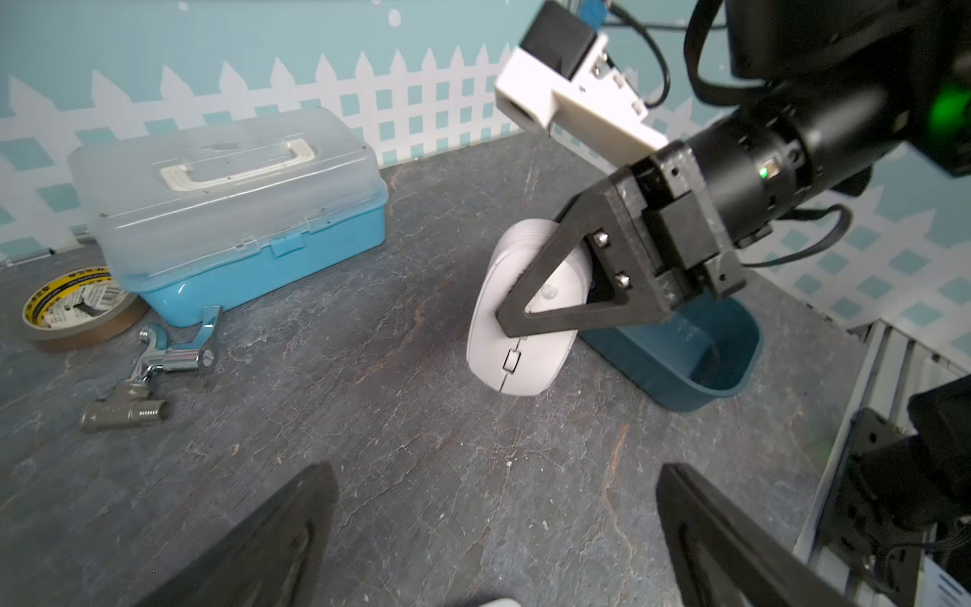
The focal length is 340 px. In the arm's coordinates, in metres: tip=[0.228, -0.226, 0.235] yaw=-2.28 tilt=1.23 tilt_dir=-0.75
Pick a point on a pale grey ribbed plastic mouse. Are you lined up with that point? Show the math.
Pale grey ribbed plastic mouse: at (517, 362)
Where the gripper would land if lowered vertically: (454, 582)
Offset right in the image: about 0.023 m
Offset up in the image: about 0.078 m
Image right, in the arm's axes = (cos(yaw), sin(yaw)) = (cos(-2.28), sin(-2.28)) = (-0.651, -0.759)
Image up, in the arm's axes = (-sin(yaw), cos(yaw)) = (0.759, -0.651)
Move = offset right * image right + offset up * image up = 0.023 * (-0.651, -0.759) + 0.078 * (0.759, -0.651) = (0.044, -0.068) m
New position = tip + move = (0.228, -0.226) + (0.044, -0.068) = (0.272, -0.294) m
Length of the move = sqrt(0.044^2 + (-0.068)^2) = 0.081 m
Lined up (within 0.02 m)? 0.081 >= 0.02, so no
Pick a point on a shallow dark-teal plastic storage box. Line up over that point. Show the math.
Shallow dark-teal plastic storage box: at (698, 388)
Where the gripper would land if lowered vertically: (454, 582)
Offset right in the image: about 0.218 m
Offset up in the image: about 0.131 m
Image right, in the arm's axes = (cos(yaw), sin(yaw)) = (cos(-2.28), sin(-2.28)) = (-0.651, -0.759)
Image up, in the arm's axes = (-sin(yaw), cos(yaw)) = (0.759, -0.651)
Move = offset right * image right + offset up * image up = 0.218 * (-0.651, -0.759) + 0.131 * (0.759, -0.651) = (-0.042, -0.251) m
New position = tip + move = (0.228, -0.226) + (-0.042, -0.251) = (0.186, -0.477) m
Length of the move = sqrt((-0.042)^2 + (-0.251)^2) = 0.254 m
Lined up already (within 0.02 m)? 0.254 >= 0.02, so no
